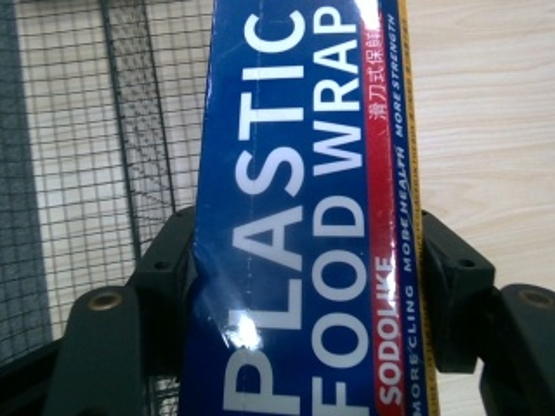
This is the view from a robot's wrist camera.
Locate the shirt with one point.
I'd need a view that shows the shirt, and this one doesn't.
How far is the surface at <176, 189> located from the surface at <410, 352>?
They're about 29.1 cm apart.
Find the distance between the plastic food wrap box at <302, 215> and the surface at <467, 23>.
Estimated: 39.1 cm.
